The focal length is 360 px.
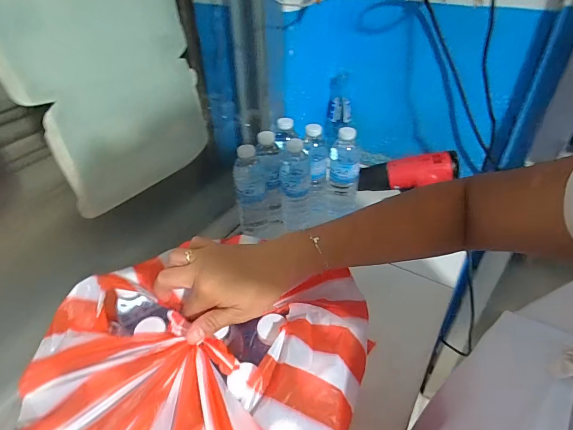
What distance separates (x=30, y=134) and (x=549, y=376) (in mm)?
711

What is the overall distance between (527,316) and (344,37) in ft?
2.180

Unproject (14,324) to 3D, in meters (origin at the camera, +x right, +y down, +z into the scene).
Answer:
(-0.473, 0.190, 0.633)

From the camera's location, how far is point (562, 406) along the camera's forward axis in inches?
7.74

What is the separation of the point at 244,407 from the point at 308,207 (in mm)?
495

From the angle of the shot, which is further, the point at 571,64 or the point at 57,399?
the point at 571,64

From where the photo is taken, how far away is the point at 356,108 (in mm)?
870

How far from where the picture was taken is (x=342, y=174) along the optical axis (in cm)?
71.5

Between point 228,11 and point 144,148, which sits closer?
point 144,148

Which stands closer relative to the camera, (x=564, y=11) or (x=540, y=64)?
(x=564, y=11)

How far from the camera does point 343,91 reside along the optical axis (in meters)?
0.842

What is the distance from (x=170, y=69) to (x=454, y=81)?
0.574m

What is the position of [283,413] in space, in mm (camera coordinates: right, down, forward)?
(-3, 165, 304)

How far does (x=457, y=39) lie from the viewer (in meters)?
0.702

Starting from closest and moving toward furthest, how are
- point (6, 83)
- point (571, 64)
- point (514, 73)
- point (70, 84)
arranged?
point (6, 83) < point (70, 84) < point (571, 64) < point (514, 73)

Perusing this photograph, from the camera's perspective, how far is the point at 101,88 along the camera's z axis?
1.438 ft

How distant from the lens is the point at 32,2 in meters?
0.340

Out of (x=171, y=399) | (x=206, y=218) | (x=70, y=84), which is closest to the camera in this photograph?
(x=171, y=399)

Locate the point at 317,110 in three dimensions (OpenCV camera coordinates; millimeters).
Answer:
(71, -241, 844)

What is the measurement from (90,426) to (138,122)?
1.205 ft

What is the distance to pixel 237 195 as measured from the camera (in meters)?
0.689

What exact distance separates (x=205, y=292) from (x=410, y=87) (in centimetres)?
67.6

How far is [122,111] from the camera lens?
0.477 meters
